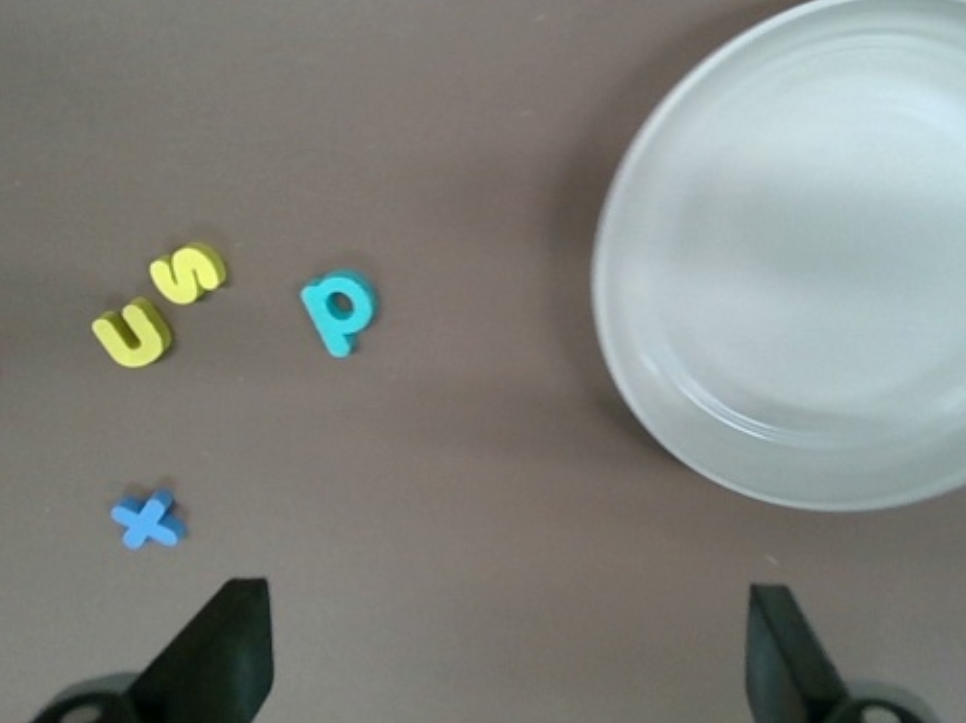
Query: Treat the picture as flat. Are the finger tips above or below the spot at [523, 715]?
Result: above
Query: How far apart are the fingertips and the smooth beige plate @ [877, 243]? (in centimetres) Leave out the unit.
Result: 21.0
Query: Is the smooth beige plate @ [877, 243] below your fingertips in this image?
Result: no
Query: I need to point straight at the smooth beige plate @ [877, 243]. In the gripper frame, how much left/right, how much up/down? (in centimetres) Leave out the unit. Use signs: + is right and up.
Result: (12.9, 6.7)
